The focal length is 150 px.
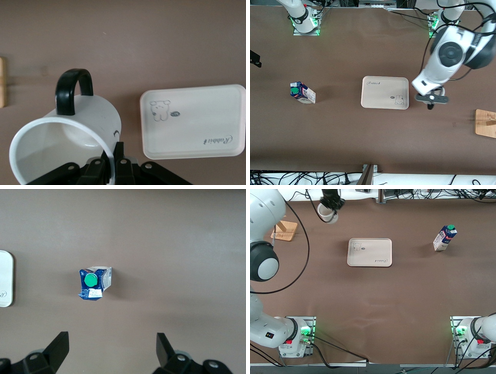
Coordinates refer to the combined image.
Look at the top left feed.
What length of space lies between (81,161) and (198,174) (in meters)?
0.443

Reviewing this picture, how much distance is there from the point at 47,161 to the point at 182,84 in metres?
0.388

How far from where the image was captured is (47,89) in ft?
1.502

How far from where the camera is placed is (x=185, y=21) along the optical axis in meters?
0.410

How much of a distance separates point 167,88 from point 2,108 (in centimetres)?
52.6

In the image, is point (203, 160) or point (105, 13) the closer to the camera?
point (105, 13)

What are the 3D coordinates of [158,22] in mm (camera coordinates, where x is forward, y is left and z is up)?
(413, -97, 200)

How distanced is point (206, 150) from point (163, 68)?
291 millimetres

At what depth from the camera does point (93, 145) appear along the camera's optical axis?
20.8 centimetres

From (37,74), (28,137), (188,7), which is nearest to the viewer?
(28,137)

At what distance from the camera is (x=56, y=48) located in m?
0.438

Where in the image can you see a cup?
[67,144]

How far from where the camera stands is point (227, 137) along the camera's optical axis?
0.454 meters

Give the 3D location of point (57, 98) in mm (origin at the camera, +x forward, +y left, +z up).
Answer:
(120, 54, -4)

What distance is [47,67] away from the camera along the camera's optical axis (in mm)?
447

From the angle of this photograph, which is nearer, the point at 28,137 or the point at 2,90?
the point at 28,137

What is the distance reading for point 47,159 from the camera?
16.0 cm

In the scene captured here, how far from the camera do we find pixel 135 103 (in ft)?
1.481
